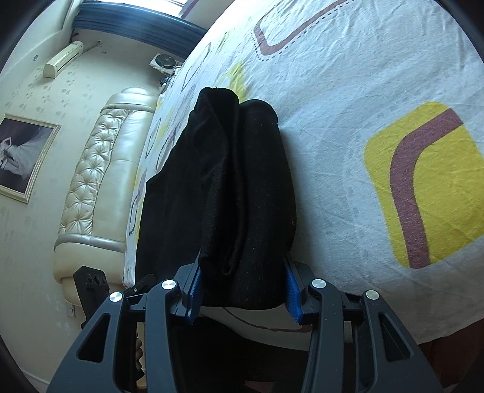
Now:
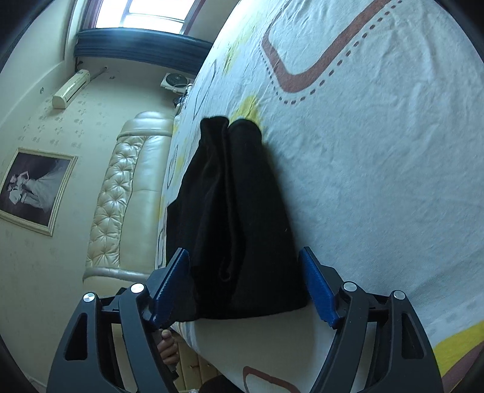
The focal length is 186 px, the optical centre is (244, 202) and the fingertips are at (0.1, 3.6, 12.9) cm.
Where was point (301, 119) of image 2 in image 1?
[270, 66]
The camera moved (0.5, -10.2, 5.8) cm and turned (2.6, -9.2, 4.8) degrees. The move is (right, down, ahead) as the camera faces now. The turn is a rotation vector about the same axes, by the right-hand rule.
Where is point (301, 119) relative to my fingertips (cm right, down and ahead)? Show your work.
Match in image 1: (270, 66)
Lens distortion: too large to triangulate
Depth by eye ≈ 13.2 cm
Right of the camera ≈ 4.5 cm
Down from the camera ≈ -6.6 cm
From the fingertips = (right, down, depth) - fingertips = (4.5, -6.6, 13.2) - (0.1, 3.6, 12.9) = (4.4, -10.2, 0.3) cm
Is that point where the fingertips would close? no
